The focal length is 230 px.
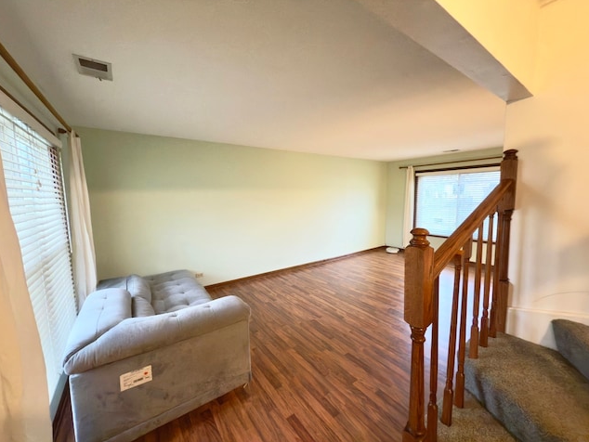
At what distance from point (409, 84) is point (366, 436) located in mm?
2318

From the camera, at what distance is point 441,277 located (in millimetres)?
4162

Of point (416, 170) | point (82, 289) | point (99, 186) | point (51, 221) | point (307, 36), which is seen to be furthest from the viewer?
point (416, 170)

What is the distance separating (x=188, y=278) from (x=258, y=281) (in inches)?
51.1

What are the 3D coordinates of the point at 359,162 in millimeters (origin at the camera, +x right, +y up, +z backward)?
(1476, 1332, -5342)

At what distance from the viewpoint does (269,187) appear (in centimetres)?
407

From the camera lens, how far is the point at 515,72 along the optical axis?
1.10 m

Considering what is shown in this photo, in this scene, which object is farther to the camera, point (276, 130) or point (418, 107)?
point (276, 130)

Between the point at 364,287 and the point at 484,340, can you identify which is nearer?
the point at 484,340

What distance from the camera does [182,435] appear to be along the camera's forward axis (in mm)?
1428

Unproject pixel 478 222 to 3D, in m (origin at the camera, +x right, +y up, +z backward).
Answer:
(0.86, -0.01, -1.09)

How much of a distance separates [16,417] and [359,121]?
2.93 metres

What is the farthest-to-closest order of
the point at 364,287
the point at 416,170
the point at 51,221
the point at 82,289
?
the point at 416,170
the point at 364,287
the point at 82,289
the point at 51,221

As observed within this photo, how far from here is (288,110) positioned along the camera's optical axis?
7.19 feet

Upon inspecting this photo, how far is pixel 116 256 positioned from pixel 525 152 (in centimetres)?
398

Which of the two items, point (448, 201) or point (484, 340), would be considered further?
point (448, 201)

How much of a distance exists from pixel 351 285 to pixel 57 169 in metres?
3.82

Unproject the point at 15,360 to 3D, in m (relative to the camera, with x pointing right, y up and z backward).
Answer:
(-0.86, -0.43, -0.72)

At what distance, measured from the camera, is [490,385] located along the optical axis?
1083 mm

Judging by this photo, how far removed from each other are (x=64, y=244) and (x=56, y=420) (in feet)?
4.55

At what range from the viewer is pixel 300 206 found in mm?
4491

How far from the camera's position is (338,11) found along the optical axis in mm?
1004

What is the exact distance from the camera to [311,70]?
1.48 metres
